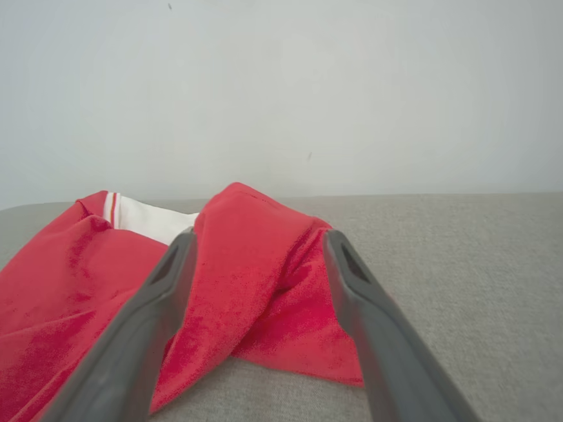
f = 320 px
Input: Length of the straight line joining the spot at pixel (235, 303) and the spot at pixel (86, 100), in centimeters? Roughly is fine.
Output: 59
Input: Which sits further from the lens, the spot at pixel (518, 420) or the spot at pixel (173, 192)?
Output: spot at pixel (173, 192)
Input: Report the depth value at the spot at pixel (496, 338). Use centimeters. Roughly is fine.
Output: 18
Input: Give me the depth of the spot at pixel (123, 155). Use centimeters. Roughly is fine.
Output: 62
Input: How far back from the lens is the spot at pixel (433, 9), in centimeters? Roughly is fine.
Output: 43
Input: Camera-to-spot at pixel (235, 303) range, in centimeters? Roughly is fine.
Output: 17
Input: what is distance between the spot at pixel (518, 420) and the spot at pixel (496, 338)
Use centimeters. Roughly is fine.
Output: 5
Input: what is distance between the spot at pixel (173, 192) and the spot at pixel (433, 9)
Use centimeters. Roughly is fine.
Output: 52
